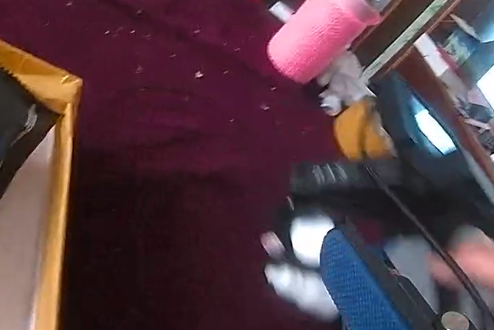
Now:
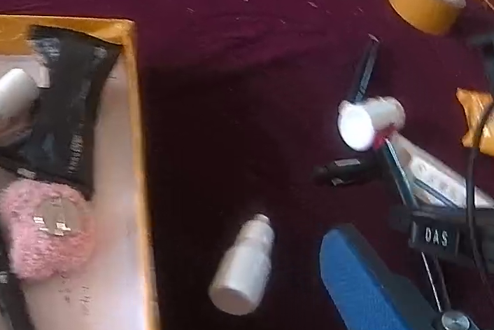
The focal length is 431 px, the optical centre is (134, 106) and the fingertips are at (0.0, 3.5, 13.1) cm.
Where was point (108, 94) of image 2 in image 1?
[20, 173]
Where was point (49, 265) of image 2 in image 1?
out of view
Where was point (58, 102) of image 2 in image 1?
out of view
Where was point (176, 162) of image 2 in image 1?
[82, 296]
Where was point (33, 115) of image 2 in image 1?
out of view
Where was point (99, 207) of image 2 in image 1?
out of view
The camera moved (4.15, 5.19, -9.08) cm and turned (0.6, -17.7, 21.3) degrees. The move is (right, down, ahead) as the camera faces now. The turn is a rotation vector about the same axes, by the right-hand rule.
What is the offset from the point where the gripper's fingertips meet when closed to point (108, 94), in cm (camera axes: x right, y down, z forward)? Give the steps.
Match in image 1: (20, 173)
Lens distortion: small
Without the rotation = (20, 173) rotated by (-0.6, 17.7, -21.3) degrees = (185, 188)
Parallax in y = 188 - 94 = 94 px
Pixels from centre = 188 - 106 = 82 px
Depth = (focal length · move down - pixels from centre · move ahead) / parallax = (431 · 5.19 - 82 · (-9.08)) / 94 = (2236.89 - (-744.56)) / 94 = 2981.45 / 94 = 31.7 cm
Right of the camera = (x - centre x) · depth / focal length = (108 - 134) · 31.7 / 431 = -1.9 cm
Down from the camera = (y - centre y) · depth / focal length = (94 - 106) · 31.7 / 431 = -0.9 cm
Offset = (right, down, depth) - fingertips = (-1.9, -0.9, 31.7) - (0.0, 3.5, 13.1) = (-1.9, -4.4, 18.6) cm
Between the fingers? no
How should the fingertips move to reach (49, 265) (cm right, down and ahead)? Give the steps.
Match in image 1: out of view, so can't triangulate
Depth ≈ 20.0 cm
Right of the camera ≈ -4.2 cm
Down from the camera ≈ 7.8 cm
Offset = (right, down, depth) - fingertips = (-4.2, 7.8, 20.0) - (0.0, 3.5, 13.1) = (-4.2, 4.3, 6.9) cm
Between the fingers? no
